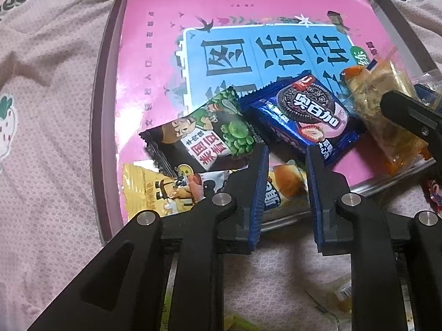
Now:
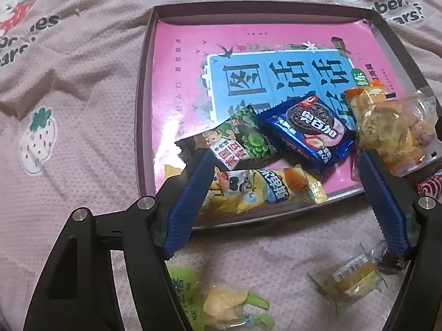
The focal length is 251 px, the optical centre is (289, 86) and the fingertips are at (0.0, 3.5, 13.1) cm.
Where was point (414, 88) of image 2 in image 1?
[421, 71]
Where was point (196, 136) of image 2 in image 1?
[165, 125]
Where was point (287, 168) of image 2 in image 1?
[278, 166]
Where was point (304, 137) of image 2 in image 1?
[299, 127]
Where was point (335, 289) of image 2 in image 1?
[337, 307]
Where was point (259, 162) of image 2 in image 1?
[243, 159]
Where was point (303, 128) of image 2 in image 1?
[298, 115]
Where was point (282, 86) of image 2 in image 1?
[271, 64]
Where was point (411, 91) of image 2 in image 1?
[418, 73]
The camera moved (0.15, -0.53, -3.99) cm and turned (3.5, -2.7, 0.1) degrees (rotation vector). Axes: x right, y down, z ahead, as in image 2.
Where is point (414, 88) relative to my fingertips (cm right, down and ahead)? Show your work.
Same point in image 1: (421, 71)
Lens distortion: noticeable, but triangulation still works here
Without the rotation = (421, 71) rotated by (-3.5, 2.7, -0.1) degrees = (436, 86)
Shift in x = 436 - 414 = 22 px
Pixels from centre = 436 - 289 = 147 px
Depth = (focal length · move right - pixels from centre · move ahead) / shift = (251 · 0.15 - 147 · (-3.99)) / 22 = (37.65 - (-586.53)) / 22 = 624.18 / 22 = 28.4 cm
Right of the camera ≈ 15.5 cm
Down from the camera ≈ 0.2 cm
Offset = (right, down, depth) - fingertips = (15.5, 0.2, 28.4) - (0.0, 3.5, 13.1) = (15.5, -3.3, 15.3) cm
Between the fingers? no
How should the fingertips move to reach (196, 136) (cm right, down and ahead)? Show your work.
Same point in image 1: (165, 125)
Lens distortion: too large to triangulate
Depth ≈ 18.1 cm
Right of the camera ≈ -7.1 cm
Down from the camera ≈ 3.8 cm
Offset = (right, down, depth) - fingertips = (-7.1, 3.8, 18.1) - (0.0, 3.5, 13.1) = (-7.1, 0.3, 5.0) cm
Between the fingers? no
